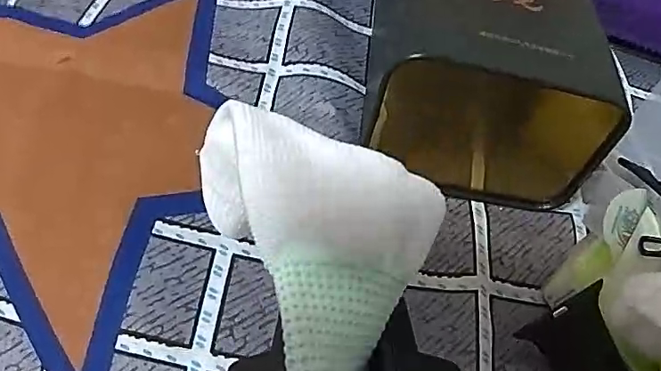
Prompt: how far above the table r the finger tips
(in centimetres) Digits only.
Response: 3.1

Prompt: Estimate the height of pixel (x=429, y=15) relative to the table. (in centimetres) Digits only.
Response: 5.9

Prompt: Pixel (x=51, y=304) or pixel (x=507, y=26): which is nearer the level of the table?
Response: pixel (x=51, y=304)

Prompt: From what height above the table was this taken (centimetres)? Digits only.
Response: 15.7

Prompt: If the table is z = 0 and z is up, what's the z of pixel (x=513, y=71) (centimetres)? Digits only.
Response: 6.0

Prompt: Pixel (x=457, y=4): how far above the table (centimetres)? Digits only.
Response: 6.0

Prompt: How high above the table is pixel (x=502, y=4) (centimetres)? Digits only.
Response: 6.1

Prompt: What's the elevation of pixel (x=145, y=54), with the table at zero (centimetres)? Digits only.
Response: 0.0

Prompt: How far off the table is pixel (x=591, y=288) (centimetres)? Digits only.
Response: 2.2

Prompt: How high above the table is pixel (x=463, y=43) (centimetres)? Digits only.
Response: 6.0

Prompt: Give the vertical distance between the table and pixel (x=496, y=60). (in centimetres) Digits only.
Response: 6.0

